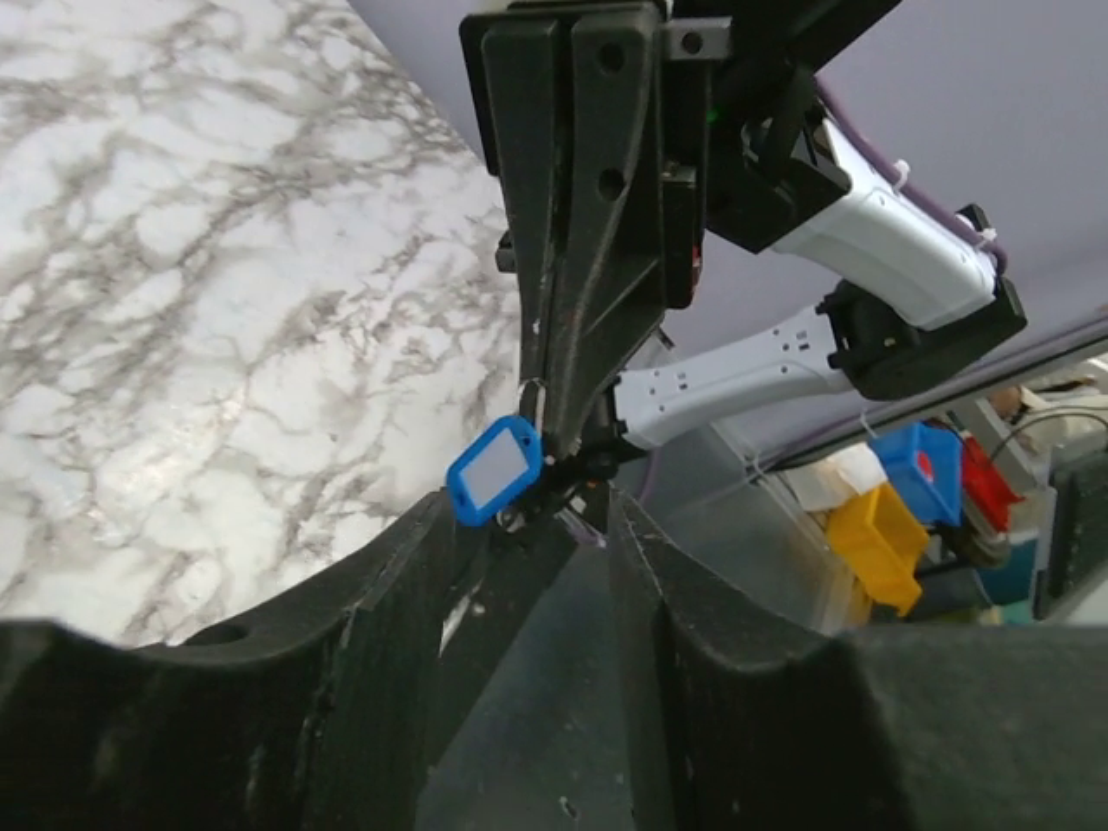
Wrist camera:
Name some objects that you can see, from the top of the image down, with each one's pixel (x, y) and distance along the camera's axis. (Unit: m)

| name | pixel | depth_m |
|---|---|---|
| blue plastic bin | [921, 463] | 1.072 |
| red plastic bin | [984, 485] | 1.339 |
| yellow plastic bin | [875, 532] | 0.968 |

